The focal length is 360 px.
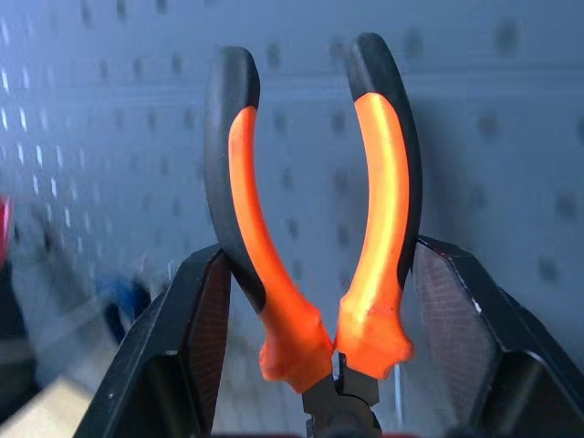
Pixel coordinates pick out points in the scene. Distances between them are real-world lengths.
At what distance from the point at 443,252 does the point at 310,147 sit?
75 millimetres

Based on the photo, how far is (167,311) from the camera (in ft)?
0.23

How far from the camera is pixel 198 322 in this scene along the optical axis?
0.226 feet

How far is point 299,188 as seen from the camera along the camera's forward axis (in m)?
0.15

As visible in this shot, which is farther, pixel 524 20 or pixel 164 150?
pixel 164 150

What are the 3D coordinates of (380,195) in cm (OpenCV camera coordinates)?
(2.2, -0.6, 8.7)

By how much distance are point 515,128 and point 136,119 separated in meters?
0.17

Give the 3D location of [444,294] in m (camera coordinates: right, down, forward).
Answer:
(0.034, 0.016, 0.079)

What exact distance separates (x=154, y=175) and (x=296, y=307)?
5.24 inches

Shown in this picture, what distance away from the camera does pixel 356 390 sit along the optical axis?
0.09 metres

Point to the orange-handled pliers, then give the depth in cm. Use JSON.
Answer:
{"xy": [385, 210], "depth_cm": 8.6}

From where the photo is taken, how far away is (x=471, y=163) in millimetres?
117

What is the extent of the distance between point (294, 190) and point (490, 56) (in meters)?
0.08

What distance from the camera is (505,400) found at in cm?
6.4

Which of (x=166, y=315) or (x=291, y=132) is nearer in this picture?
(x=166, y=315)

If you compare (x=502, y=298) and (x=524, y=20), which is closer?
(x=502, y=298)

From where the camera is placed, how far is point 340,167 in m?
0.14

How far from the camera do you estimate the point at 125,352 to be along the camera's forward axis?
64 mm
